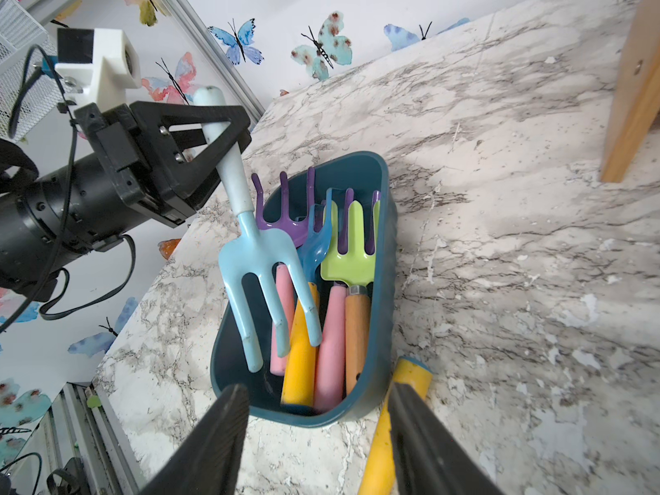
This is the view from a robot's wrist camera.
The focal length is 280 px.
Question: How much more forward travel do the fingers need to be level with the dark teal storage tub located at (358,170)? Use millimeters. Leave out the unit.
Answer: 240

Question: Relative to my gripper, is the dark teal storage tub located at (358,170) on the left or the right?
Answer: right

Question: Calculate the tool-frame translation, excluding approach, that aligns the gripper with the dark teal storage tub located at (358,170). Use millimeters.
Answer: right 50; up 22

